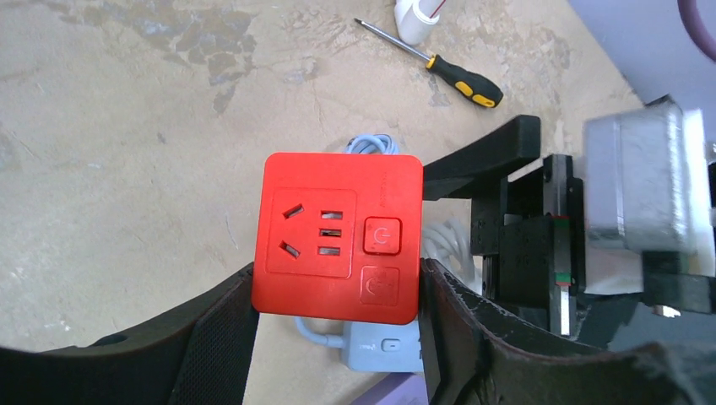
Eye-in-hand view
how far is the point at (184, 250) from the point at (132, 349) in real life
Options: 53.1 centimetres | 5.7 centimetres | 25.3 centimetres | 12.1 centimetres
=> 25.3 centimetres
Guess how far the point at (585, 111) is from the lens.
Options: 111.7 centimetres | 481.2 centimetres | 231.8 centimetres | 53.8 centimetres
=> 53.8 centimetres
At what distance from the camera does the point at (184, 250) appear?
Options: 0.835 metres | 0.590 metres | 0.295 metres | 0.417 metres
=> 0.295 metres
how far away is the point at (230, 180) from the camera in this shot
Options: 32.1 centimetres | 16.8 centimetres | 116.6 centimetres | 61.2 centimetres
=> 32.1 centimetres
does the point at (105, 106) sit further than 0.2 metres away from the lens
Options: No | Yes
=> Yes
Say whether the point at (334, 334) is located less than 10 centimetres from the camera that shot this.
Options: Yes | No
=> No
